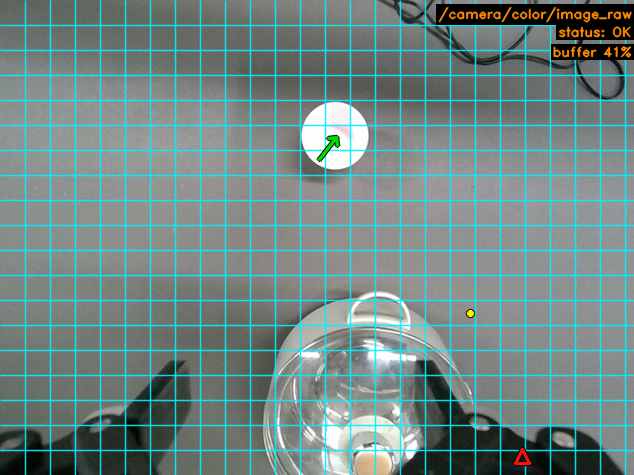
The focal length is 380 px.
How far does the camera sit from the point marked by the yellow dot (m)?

Depth: 0.546 m.

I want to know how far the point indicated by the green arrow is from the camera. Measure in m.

It's about 0.496 m away.

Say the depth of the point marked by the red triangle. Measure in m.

0.099 m from the camera.

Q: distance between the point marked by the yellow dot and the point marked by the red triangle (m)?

Around 0.479 m.

